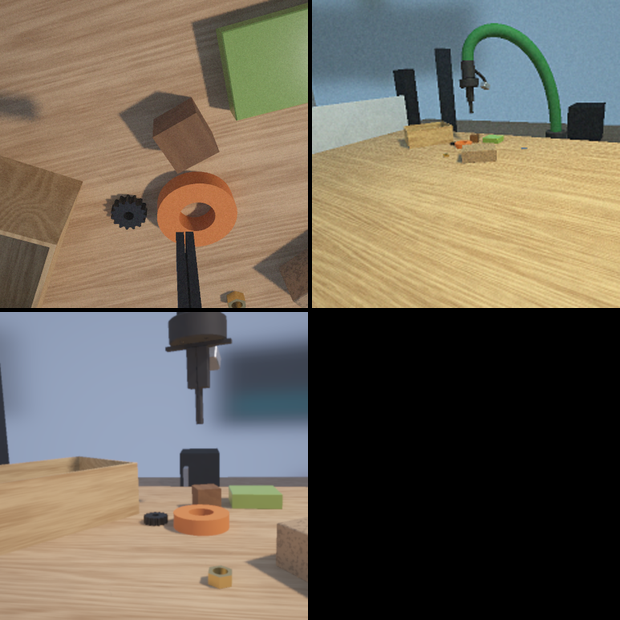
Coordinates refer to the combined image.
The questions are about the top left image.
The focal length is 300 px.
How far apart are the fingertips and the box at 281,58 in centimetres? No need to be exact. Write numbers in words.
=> fourteen centimetres
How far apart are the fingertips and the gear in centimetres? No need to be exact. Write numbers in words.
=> fifteen centimetres
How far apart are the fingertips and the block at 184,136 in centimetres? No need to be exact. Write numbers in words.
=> nine centimetres
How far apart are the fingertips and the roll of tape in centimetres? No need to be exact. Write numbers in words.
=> twelve centimetres
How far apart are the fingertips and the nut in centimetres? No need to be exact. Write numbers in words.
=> twenty-four centimetres
